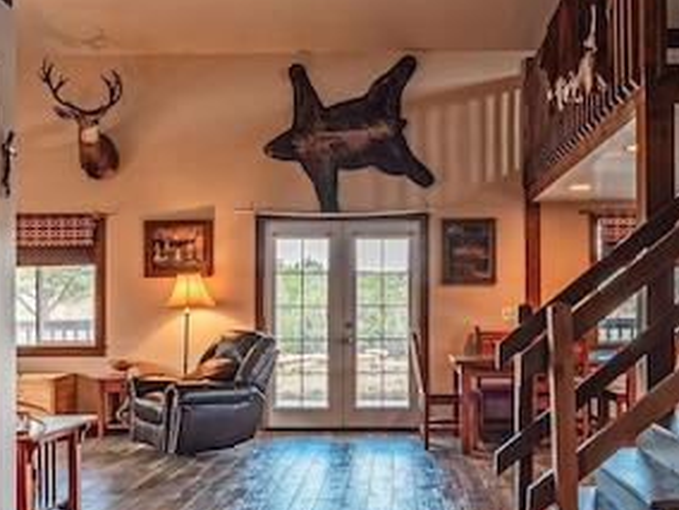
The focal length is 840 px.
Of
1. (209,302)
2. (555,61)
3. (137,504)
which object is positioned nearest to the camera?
(137,504)

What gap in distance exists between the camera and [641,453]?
3733mm

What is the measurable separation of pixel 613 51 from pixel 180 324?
203 inches

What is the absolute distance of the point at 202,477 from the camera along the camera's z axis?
592 centimetres

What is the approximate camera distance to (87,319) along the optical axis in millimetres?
8407

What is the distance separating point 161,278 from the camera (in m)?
8.38

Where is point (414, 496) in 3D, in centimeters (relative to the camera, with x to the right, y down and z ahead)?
(48, 152, 514)

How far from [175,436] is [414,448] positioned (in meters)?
1.99

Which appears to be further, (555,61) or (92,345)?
(92,345)

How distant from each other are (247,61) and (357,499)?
193 inches

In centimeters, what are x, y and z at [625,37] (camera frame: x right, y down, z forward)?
(142, -107, 417)

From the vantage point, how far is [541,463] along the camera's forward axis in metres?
5.97

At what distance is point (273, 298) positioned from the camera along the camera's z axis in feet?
27.3

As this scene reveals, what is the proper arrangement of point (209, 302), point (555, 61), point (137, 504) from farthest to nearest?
point (209, 302)
point (555, 61)
point (137, 504)

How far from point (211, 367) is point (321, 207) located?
198cm

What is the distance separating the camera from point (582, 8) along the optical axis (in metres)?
5.34

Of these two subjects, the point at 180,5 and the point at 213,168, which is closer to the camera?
the point at 180,5

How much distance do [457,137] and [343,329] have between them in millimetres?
2189

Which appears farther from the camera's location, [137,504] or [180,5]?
[180,5]

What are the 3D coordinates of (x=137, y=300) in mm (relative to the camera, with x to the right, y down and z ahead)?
(-1975, 467, 8371)

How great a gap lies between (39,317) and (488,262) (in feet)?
14.6

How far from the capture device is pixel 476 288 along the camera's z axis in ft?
26.8

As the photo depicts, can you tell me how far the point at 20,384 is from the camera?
7.75 metres
